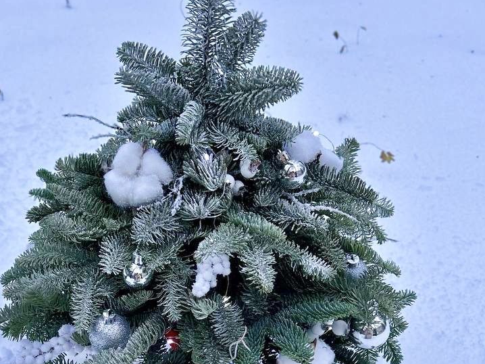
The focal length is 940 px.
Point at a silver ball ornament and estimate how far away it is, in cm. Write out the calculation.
Pixel: (109, 331)
Opposite edges: (90, 341), (128, 321)
Apparent size = √((128 − 90)² + (341 − 321)²) = 43 px
Actual size ≈ 3.8 cm
Depth = focal length × actual size ÷ apparent size = 940 × 3.8 ÷ 43 = 83.1 cm
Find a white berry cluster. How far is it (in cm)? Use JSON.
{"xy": [45, 350], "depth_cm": 95.5}
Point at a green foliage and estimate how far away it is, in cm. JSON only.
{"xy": [192, 233], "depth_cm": 84.4}
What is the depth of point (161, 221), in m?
0.822
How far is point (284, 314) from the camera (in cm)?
84.1
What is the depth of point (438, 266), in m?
1.247
